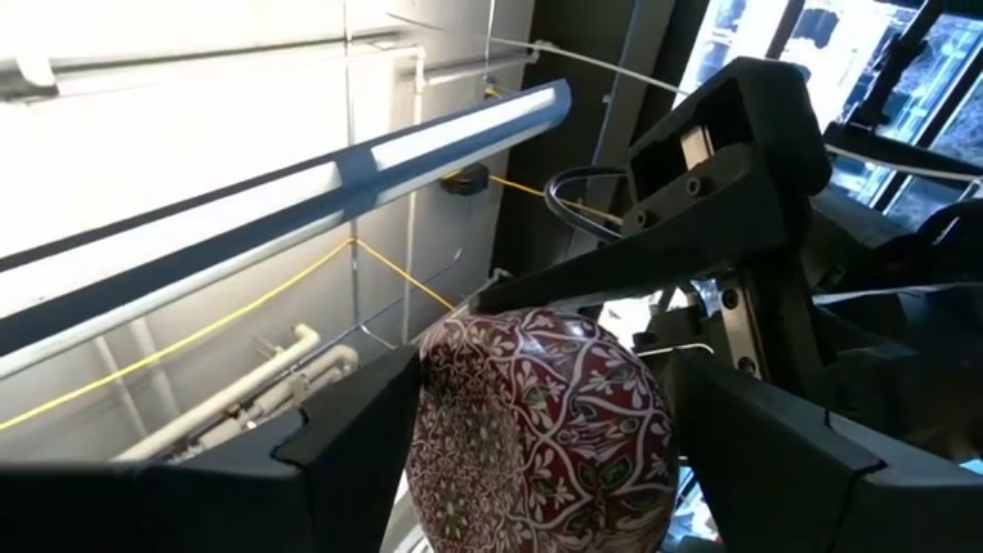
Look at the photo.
Prompt: How far is the red-and-white patterned round from the end effector fingertips?
Response: 26 mm

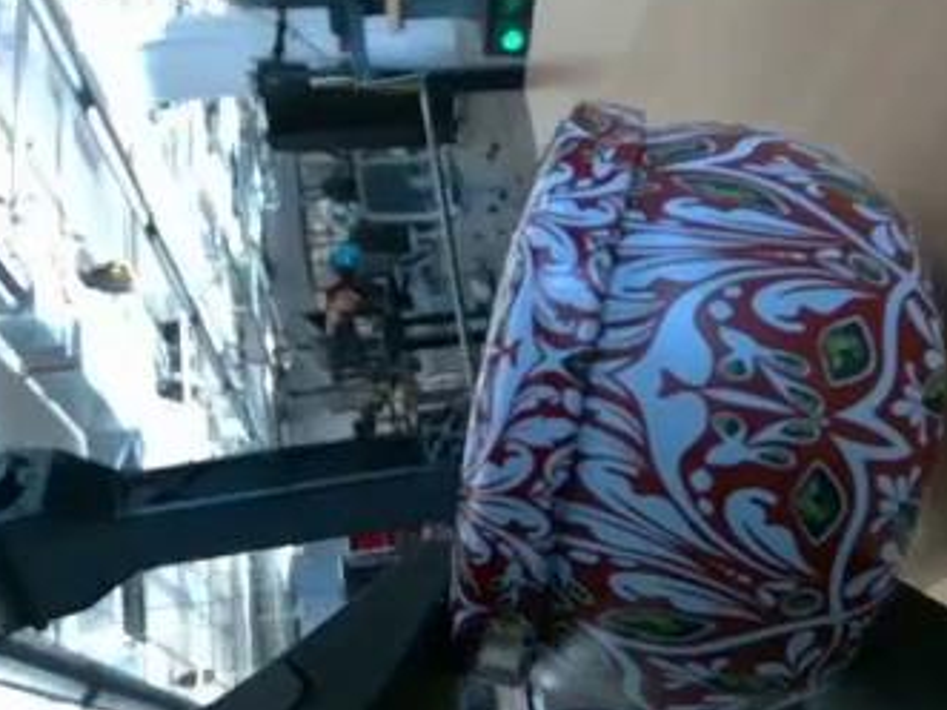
Prompt: How far is the squat round candle holder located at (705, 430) from the end effector fingertips?
Response: 38 mm

